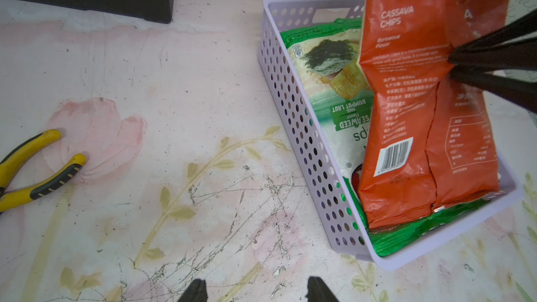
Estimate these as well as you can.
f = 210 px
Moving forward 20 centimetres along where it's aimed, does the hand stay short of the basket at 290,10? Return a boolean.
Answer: True
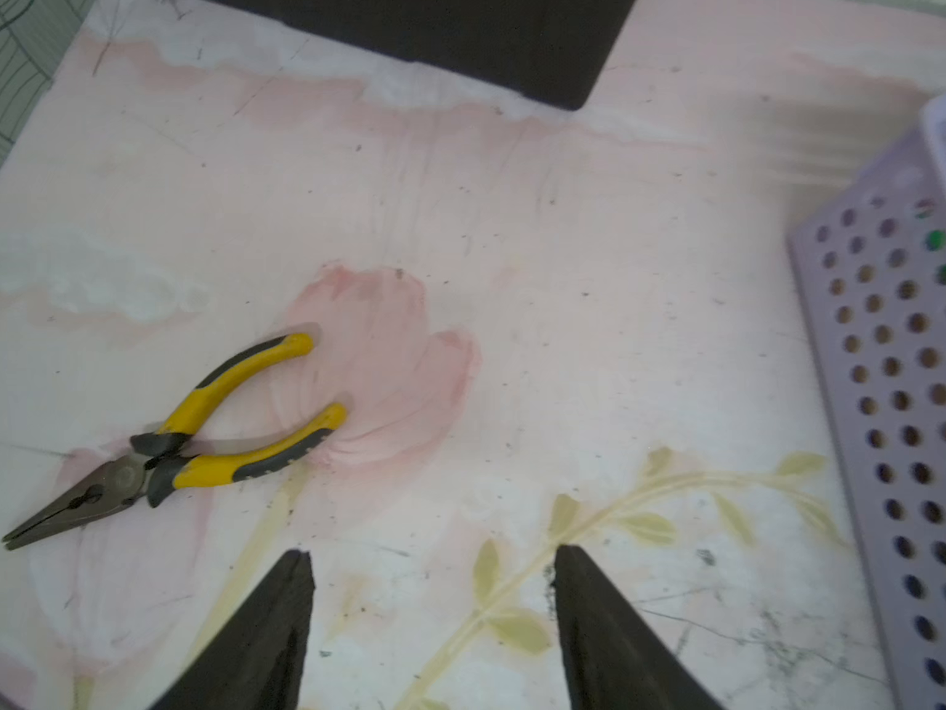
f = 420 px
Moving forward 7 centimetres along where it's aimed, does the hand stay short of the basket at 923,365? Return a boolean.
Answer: True
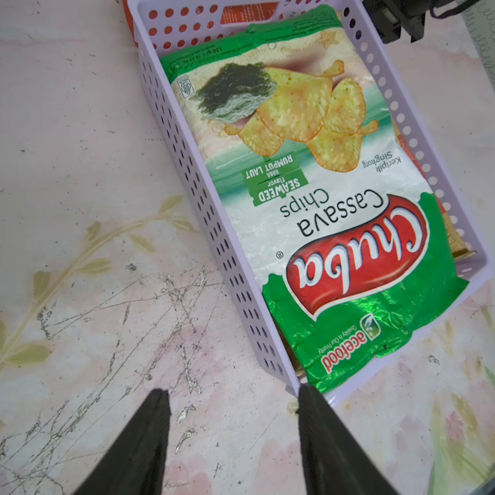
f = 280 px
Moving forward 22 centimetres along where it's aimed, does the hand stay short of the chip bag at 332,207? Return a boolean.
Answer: False
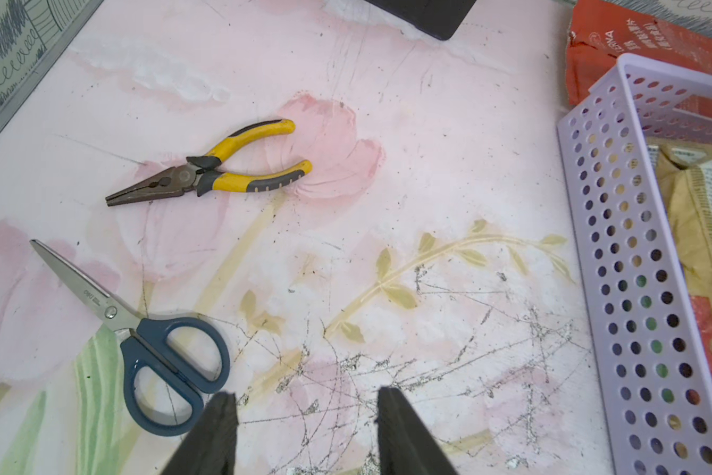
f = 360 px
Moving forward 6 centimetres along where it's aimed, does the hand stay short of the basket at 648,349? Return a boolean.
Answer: True
